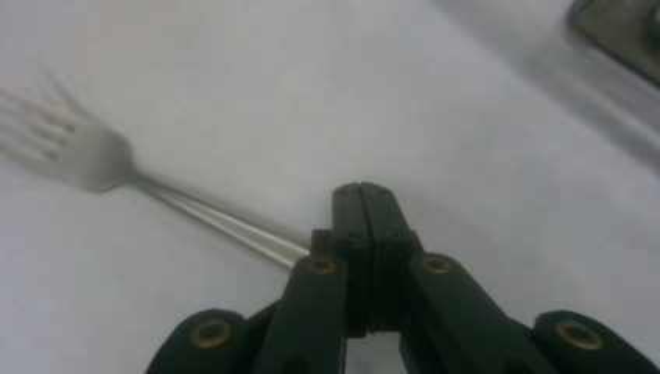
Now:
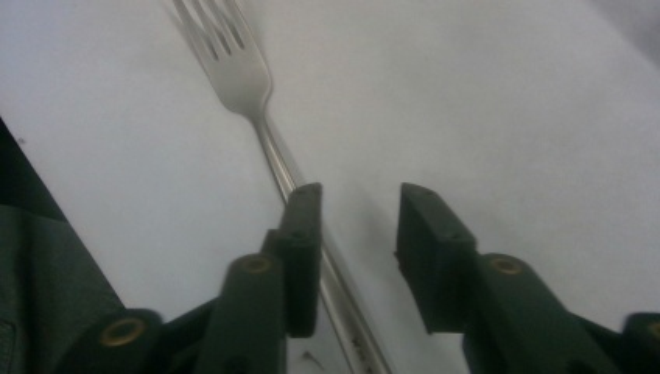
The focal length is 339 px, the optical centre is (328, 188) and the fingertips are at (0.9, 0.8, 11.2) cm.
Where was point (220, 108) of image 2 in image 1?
[89, 196]
